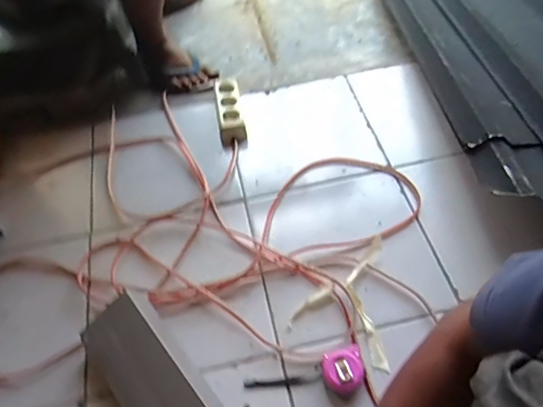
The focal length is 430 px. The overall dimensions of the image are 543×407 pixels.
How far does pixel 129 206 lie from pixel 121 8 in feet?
1.52

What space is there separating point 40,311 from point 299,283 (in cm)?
43.9

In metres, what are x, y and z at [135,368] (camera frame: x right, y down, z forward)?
(-0.189, 0.230, 0.605)

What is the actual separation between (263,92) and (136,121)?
0.972 feet

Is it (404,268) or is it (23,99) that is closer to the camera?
(404,268)

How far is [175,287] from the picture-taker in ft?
2.40

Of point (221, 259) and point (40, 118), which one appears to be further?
point (40, 118)

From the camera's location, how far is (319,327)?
2.245ft

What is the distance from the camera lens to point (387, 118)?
94.2 cm

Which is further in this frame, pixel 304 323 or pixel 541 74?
pixel 541 74

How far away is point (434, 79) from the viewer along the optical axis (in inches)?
35.71

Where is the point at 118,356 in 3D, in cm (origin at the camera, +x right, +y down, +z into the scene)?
(-21.8, 21.9, 62.1)

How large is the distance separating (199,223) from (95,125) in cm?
37.4

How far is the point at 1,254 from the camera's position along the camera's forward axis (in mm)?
801

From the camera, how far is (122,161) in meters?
0.89

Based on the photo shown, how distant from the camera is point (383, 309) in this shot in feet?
2.32

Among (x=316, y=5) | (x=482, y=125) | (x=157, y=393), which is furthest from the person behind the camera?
(x=316, y=5)

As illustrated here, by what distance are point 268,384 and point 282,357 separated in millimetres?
43

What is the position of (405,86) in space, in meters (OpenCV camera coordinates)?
(0.303, -0.263, 0.979)

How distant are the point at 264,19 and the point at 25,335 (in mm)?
1012

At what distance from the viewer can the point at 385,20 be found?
112.1cm

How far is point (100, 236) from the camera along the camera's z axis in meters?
0.81

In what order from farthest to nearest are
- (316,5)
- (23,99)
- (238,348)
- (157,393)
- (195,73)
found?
(316,5) → (195,73) → (23,99) → (238,348) → (157,393)
